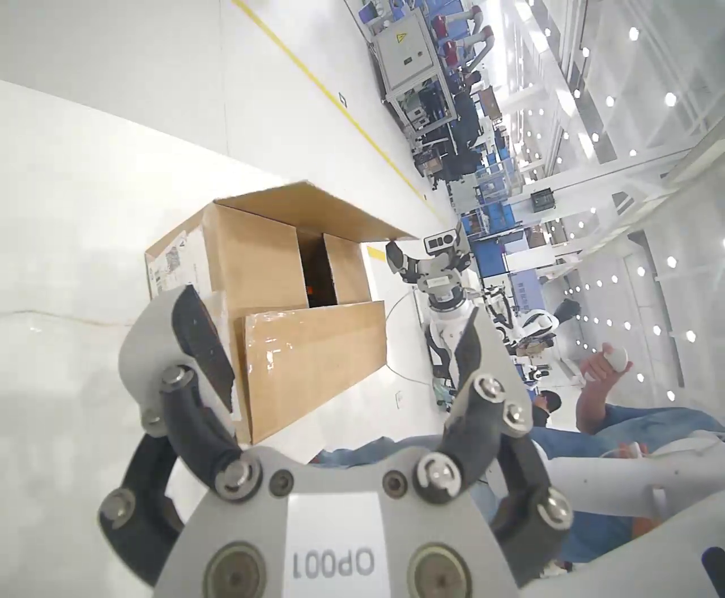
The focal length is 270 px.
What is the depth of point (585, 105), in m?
5.446
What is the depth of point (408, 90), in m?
3.886
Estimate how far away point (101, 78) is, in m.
0.870
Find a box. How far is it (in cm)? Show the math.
Location: (303, 329)
Endpoints: (238, 196), (352, 385)
Span in the image = √((352 − 238)² + (385 − 196)²) = 221 px
True span ≈ 27.6 cm
Distance from the camera = focal length × true span / span in the image = 270 × 27.6 / 221 = 33.7 cm
